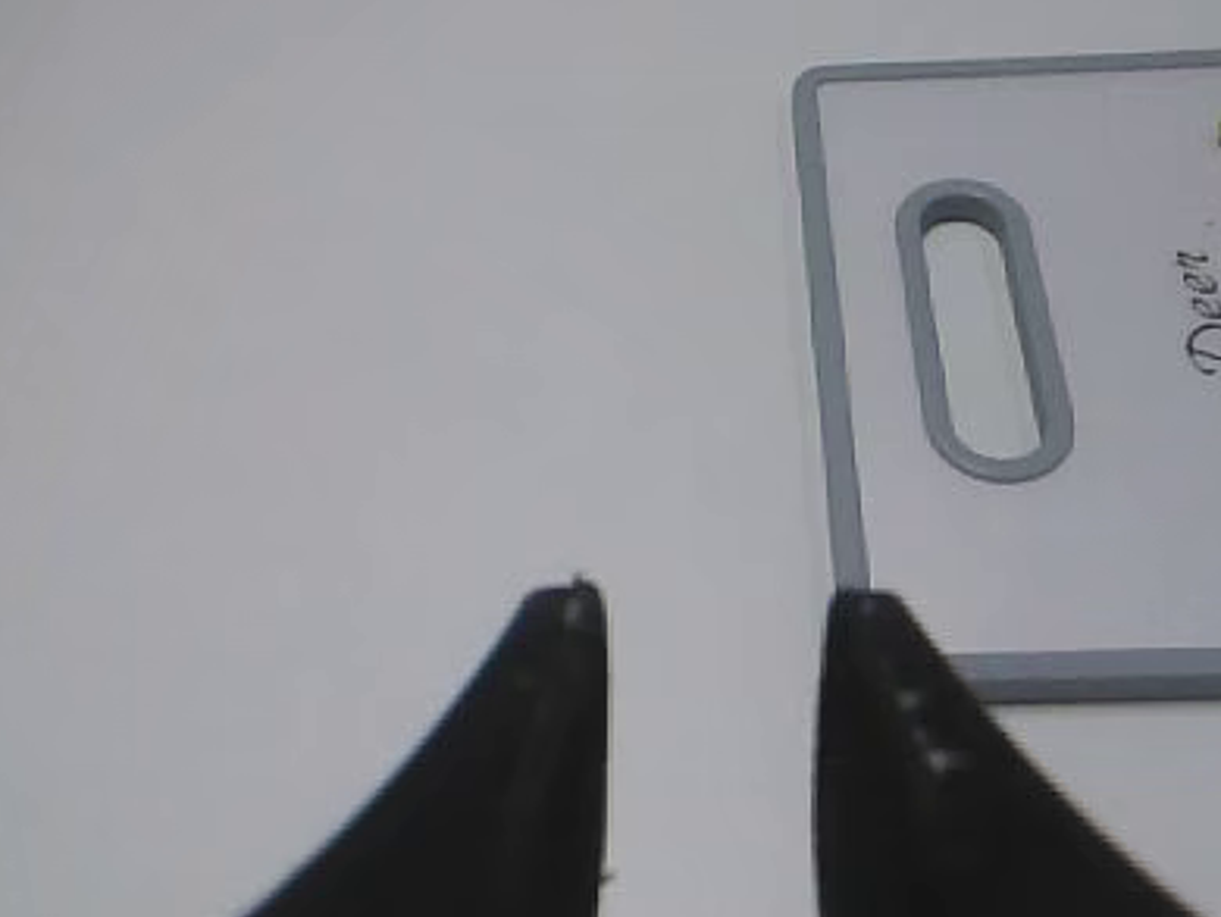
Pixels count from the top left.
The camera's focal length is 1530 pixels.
Check whether the handle at pixel x=937, y=204 measures more than 9 centimeters from side to side. Answer yes or no. no
